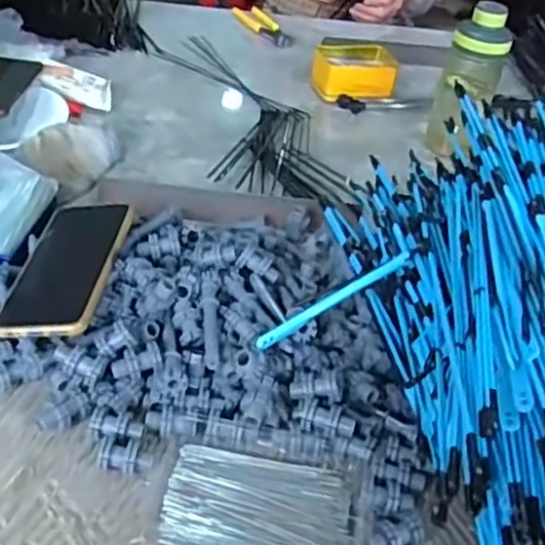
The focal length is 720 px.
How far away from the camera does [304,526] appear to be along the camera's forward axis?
495mm

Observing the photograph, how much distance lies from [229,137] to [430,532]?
0.57m

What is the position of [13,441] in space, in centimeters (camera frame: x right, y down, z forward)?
(-18.6, 12.1, 51.5)

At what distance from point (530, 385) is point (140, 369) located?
275mm

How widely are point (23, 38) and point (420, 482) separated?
0.77 m

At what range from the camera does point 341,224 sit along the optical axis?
70.3 centimetres

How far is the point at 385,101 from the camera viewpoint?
1.06 metres

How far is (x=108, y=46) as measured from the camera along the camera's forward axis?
1071 mm

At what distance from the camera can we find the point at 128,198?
0.77 meters

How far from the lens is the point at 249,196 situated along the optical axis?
770 millimetres

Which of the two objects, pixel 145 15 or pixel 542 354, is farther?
pixel 145 15

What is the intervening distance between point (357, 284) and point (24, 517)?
29.3 centimetres

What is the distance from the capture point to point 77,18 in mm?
1044

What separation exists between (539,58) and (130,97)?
699mm

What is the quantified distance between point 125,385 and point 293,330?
0.14 m

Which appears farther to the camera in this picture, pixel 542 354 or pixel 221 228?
pixel 221 228

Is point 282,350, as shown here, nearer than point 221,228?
Yes

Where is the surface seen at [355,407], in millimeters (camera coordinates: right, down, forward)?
(64, 105, 570)

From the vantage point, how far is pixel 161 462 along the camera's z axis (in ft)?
1.68

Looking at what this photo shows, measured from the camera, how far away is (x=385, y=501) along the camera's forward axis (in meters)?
0.50

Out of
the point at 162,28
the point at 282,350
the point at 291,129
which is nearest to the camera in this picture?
the point at 282,350

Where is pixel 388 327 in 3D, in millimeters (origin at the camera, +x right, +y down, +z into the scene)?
(96, 45, 603)

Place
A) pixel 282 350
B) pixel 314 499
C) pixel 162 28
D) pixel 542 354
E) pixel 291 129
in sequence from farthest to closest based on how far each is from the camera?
pixel 162 28 → pixel 291 129 → pixel 282 350 → pixel 314 499 → pixel 542 354
